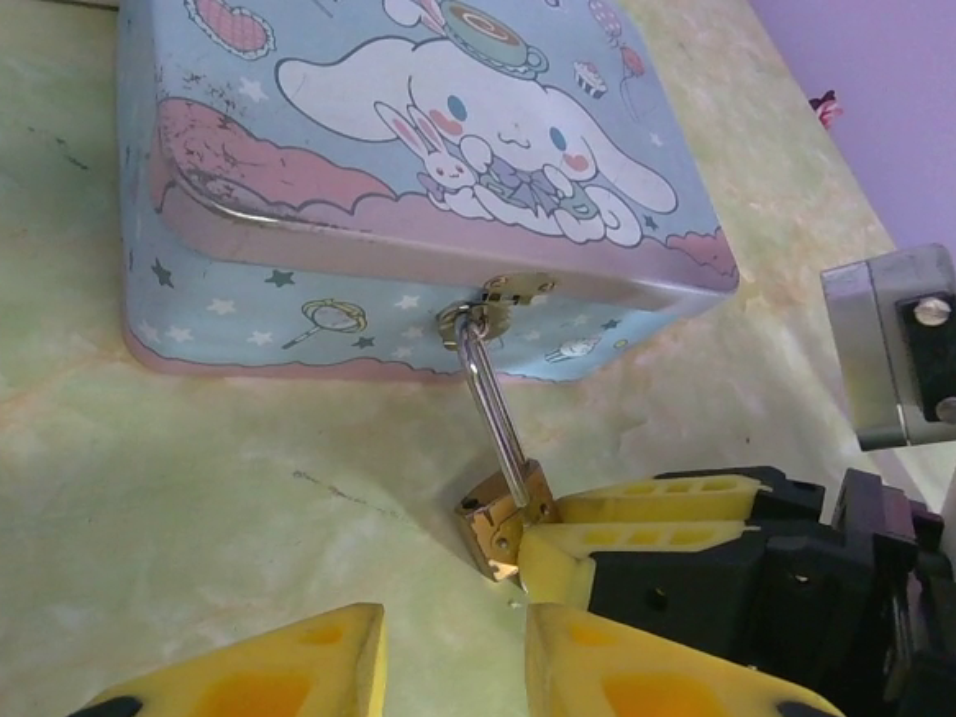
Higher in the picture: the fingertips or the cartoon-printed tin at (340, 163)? The cartoon-printed tin at (340, 163)
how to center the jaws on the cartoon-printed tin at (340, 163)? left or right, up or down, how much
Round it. Left 0.02 m / up 0.05 m
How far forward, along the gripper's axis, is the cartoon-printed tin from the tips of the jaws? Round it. Roughly 0.07 m
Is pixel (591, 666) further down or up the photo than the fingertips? Down
